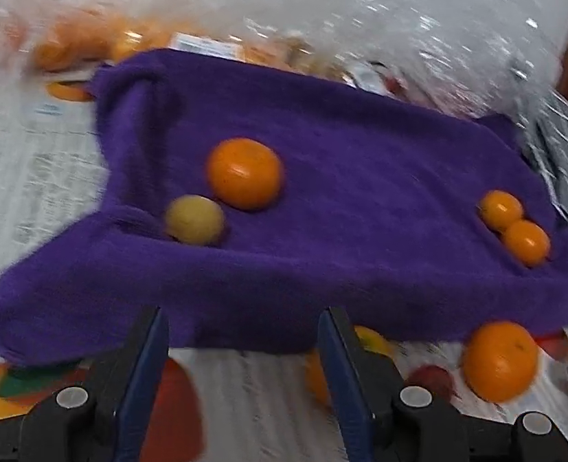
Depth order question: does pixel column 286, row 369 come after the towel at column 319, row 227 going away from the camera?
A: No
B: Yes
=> A
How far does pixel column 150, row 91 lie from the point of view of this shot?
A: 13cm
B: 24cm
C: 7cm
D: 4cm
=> B
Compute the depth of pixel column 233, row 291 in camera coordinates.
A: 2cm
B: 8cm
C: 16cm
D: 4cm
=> C
